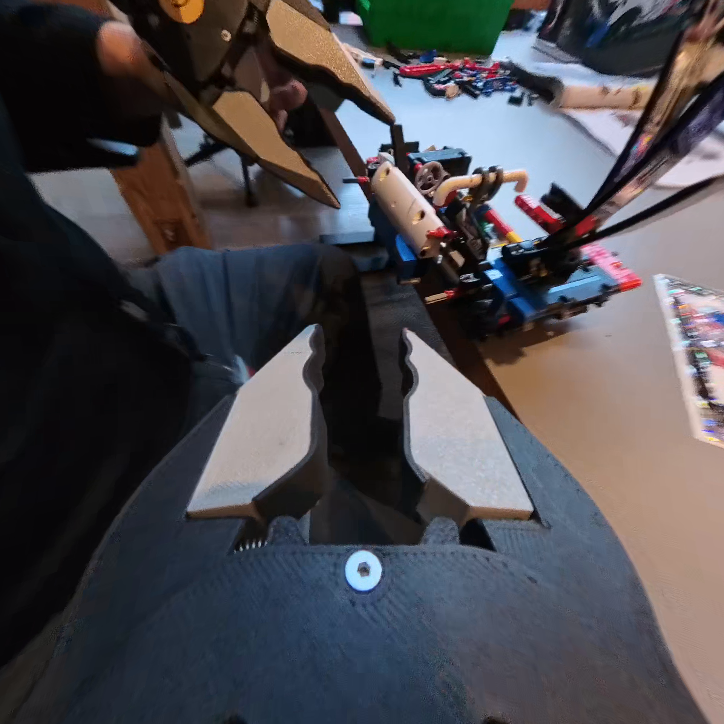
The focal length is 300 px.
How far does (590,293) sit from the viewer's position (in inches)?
6.85

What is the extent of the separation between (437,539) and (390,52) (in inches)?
33.96

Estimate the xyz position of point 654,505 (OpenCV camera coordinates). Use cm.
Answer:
(14.8, 7.3, 15.4)

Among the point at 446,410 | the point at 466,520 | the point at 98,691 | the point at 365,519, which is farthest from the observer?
the point at 365,519

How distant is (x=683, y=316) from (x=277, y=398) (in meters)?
0.31

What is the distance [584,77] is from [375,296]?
77.8cm

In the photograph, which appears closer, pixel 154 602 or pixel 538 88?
pixel 154 602

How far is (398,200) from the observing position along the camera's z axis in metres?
0.23

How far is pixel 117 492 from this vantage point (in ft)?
0.57

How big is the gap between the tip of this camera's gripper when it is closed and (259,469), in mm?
94

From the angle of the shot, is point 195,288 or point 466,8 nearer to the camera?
point 195,288

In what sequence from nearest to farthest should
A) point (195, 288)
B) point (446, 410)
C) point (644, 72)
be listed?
point (446, 410) < point (195, 288) < point (644, 72)

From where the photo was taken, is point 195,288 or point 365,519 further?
point 195,288

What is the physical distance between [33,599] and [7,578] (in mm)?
19

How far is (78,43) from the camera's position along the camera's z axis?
0.24 metres

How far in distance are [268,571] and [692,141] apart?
19.8cm

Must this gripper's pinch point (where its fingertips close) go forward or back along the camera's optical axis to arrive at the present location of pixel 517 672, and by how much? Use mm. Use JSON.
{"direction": "back", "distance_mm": 113}

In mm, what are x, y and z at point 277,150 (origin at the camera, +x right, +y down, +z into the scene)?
(-60, -150, 216)

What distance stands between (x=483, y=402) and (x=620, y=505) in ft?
0.42

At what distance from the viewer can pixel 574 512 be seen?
0.205ft

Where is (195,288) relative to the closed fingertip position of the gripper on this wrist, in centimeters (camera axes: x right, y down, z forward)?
(-19.9, -7.4, 21.0)

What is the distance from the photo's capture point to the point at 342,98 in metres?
0.23

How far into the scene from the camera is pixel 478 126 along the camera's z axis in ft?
1.43

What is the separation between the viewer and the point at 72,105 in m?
0.27

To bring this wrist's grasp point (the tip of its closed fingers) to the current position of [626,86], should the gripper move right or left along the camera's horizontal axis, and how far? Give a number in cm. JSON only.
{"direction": "right", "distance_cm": 42.5}

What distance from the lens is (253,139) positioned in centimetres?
21.3

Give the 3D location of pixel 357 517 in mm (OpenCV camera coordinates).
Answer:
(-3, 106, 207)
